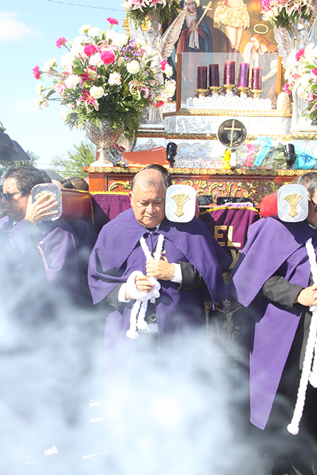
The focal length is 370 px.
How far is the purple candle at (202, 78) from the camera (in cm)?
609.0
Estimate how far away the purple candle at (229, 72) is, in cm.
607.4
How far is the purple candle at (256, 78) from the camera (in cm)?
610.9
